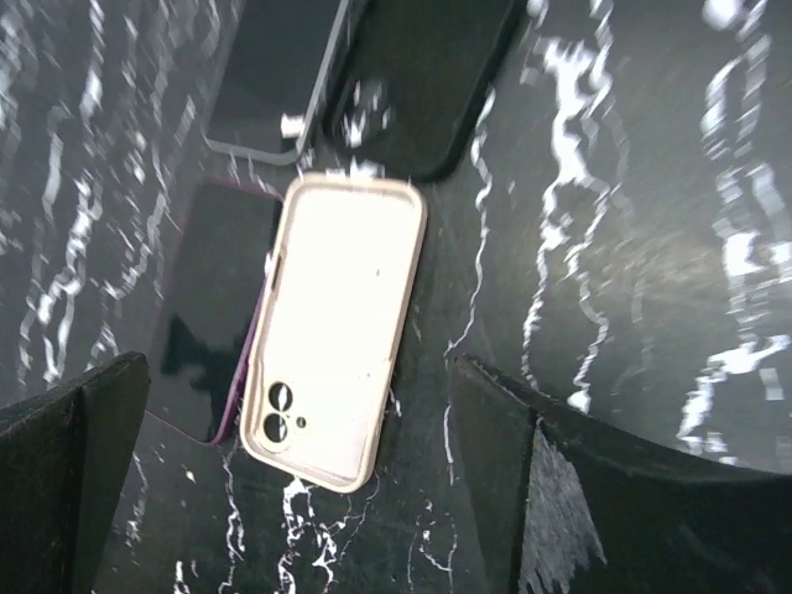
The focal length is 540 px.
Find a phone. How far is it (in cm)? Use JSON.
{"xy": [215, 275], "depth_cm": 31.7}
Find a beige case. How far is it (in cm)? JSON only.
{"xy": [350, 234], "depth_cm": 27.4}
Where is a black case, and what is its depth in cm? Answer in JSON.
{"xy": [430, 43], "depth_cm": 25.6}
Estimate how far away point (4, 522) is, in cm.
8.2
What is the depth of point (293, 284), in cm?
28.9
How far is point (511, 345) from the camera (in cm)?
23.4
